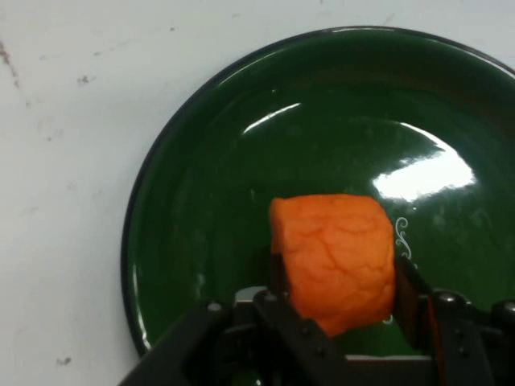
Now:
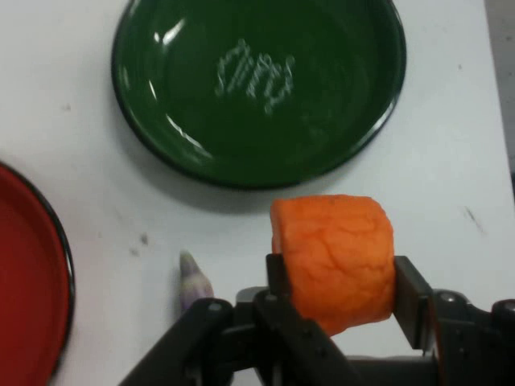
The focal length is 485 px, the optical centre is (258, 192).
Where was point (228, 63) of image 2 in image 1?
hidden
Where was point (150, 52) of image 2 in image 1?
[184, 255]
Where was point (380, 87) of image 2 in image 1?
out of view
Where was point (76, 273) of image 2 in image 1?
out of view
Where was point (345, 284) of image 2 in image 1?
moved
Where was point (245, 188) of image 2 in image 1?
out of view
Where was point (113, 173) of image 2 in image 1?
out of view
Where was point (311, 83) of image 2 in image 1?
[449, 261]
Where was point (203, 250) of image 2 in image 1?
out of view
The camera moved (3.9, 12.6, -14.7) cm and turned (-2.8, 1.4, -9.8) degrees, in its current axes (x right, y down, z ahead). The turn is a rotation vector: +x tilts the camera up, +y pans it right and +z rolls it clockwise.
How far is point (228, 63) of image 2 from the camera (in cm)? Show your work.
Match in image 1: hidden, so can't triangulate
Estimated depth: about 40.2 cm
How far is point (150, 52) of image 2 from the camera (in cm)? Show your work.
Match in image 1: (184, 255)
Lens distortion: small
Corrected for the turn = (184, 255) rotated by (2.8, -1.4, 9.8) degrees = (165, 217)
Shift in y = 217 - 52 = 165 px
Pixels from centre = 217 - 192 = 25 px
Depth = (focal length * move down - pixels from centre * move ahead) / shift = (485 * 12.6 - 25 * (-14.7)) / 165 = (6111 - (-367.5)) / 165 = 6478.5 / 165 = 39.3 cm
